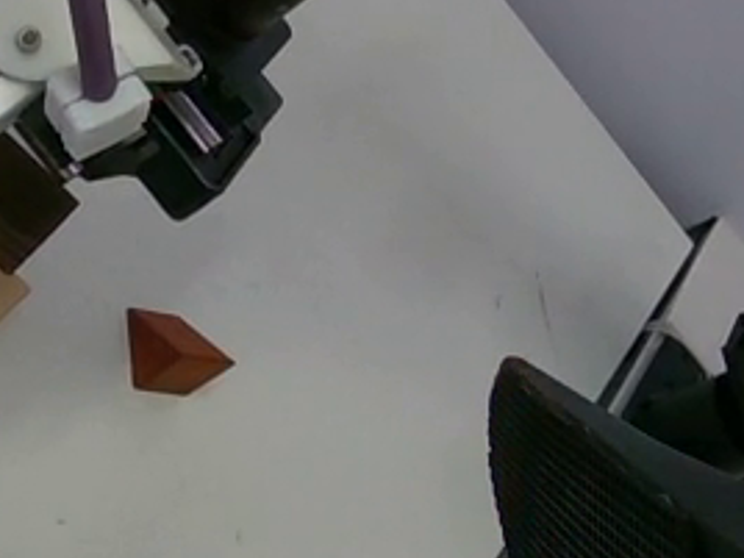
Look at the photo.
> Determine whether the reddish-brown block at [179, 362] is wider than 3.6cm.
yep
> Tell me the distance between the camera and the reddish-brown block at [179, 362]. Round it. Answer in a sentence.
The reddish-brown block at [179, 362] sits about 48cm away.
